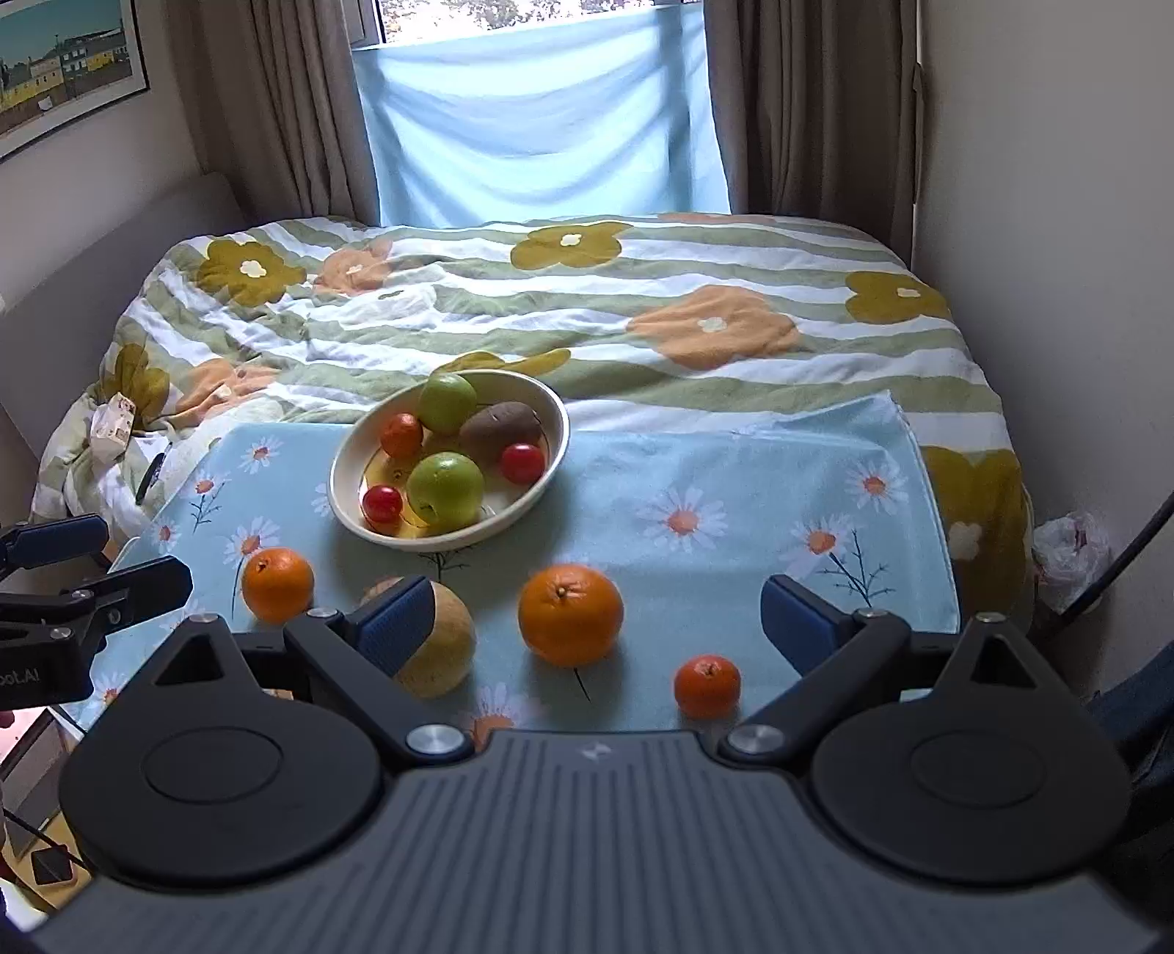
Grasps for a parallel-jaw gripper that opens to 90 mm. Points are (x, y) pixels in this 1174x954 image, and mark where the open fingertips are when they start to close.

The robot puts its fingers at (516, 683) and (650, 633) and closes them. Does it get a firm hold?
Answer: No

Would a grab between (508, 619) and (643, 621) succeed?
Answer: Yes

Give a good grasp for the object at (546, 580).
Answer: [[506, 640], [640, 603]]

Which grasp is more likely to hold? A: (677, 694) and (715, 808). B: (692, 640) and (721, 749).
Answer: B

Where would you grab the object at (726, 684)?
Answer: [[655, 684], [757, 698]]

